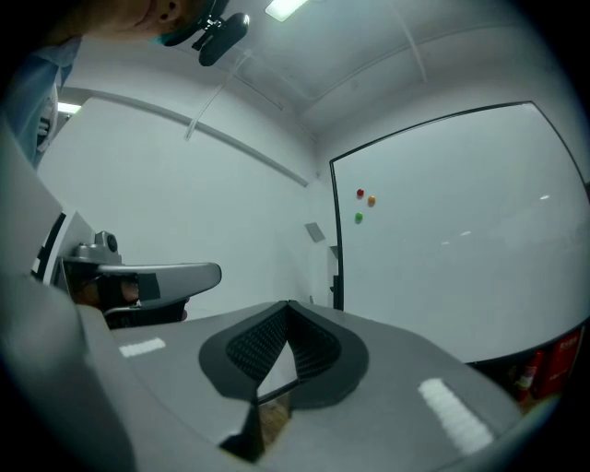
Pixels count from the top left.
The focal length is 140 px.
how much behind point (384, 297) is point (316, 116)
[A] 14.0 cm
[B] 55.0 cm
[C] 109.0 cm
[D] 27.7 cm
[C]
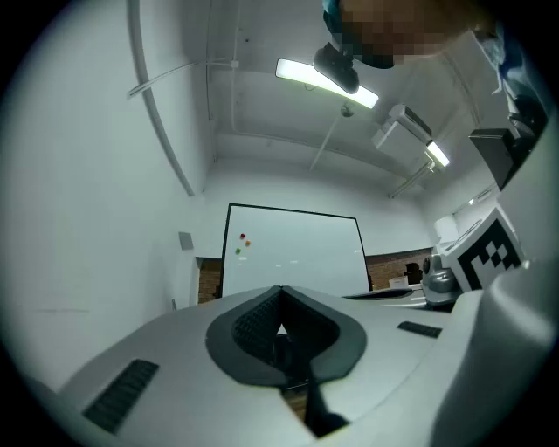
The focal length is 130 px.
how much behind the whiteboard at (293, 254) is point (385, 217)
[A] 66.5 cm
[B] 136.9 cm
[B]
